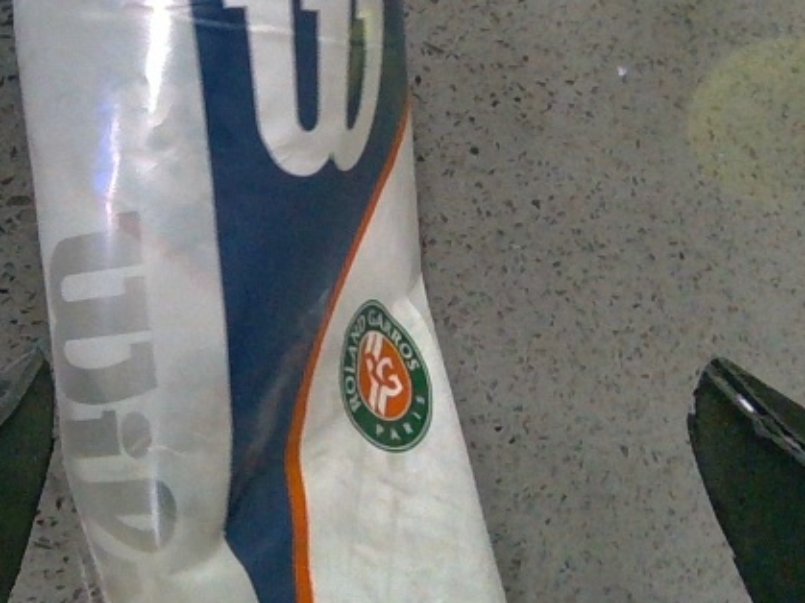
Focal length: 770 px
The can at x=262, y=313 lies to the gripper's left.
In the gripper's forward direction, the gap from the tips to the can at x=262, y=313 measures 15 millimeters.
